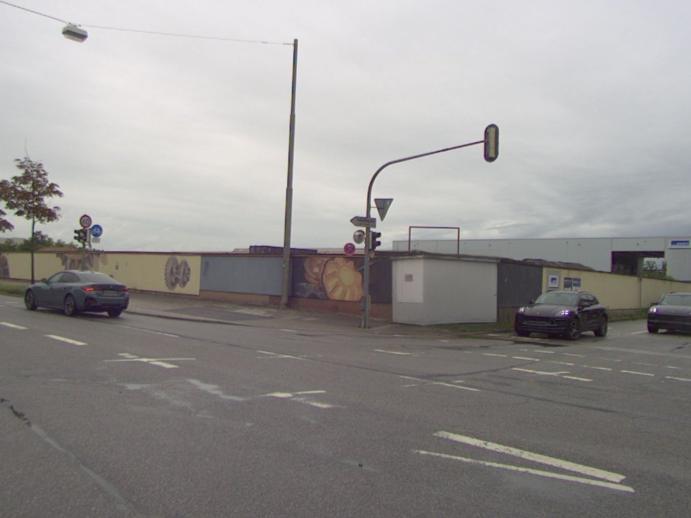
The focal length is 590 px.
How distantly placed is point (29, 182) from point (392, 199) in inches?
751

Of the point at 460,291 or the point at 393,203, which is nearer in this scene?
the point at 393,203

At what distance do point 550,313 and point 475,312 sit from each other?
261cm

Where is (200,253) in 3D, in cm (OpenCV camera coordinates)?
(-737, -24, 2922)

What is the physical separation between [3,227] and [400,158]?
27.2 m

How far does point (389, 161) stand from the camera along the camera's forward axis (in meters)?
19.9

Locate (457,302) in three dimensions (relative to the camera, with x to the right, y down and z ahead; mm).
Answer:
(3926, 1524, 22010)

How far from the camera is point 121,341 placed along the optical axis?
11.5m

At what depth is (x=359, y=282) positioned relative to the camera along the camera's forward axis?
76.9 ft

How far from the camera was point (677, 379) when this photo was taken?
12052 mm

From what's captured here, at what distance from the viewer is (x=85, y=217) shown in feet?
83.5

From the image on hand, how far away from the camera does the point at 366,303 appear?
2008cm

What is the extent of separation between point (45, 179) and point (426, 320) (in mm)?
19571

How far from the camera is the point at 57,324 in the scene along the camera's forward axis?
14.3 meters

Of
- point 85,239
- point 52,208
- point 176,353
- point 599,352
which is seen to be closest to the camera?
point 176,353

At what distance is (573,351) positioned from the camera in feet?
52.1

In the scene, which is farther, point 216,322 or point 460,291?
point 460,291

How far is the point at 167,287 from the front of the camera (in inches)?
1215

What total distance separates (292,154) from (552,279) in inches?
508

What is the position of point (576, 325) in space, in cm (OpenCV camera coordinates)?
(768, 218, 2130)

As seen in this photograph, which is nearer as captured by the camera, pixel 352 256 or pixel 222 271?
pixel 352 256

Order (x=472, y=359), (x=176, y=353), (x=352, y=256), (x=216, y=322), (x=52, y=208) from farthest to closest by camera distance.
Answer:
(x=52, y=208), (x=352, y=256), (x=216, y=322), (x=472, y=359), (x=176, y=353)

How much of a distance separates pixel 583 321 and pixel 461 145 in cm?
753
